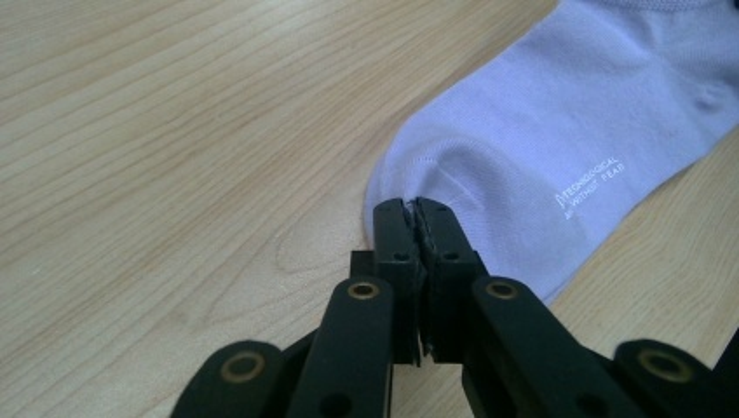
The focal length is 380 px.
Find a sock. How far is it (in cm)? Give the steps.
Pixel: (548, 143)
Edge pixels: (494, 59), (633, 206)
Span in pixels = √((633 − 494)² + (206 − 59)²) = 202 px
Real span ≈ 8.4 cm
Distance = focal length × real span ÷ span in pixels = 380 × 8.4 ÷ 202 = 15.8 cm
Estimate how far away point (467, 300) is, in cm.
7.1
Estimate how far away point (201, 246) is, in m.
0.133
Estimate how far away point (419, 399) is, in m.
0.121
